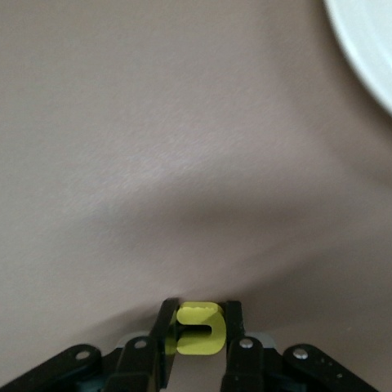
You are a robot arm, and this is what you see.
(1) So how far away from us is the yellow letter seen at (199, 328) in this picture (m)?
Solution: About 0.15 m
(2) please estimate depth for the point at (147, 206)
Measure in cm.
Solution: About 16 cm
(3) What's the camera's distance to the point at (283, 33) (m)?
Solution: About 0.15 m
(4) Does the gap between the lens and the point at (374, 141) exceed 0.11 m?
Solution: Yes
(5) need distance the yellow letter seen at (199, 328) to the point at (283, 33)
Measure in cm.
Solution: About 15 cm
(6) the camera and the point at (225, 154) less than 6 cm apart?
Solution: No
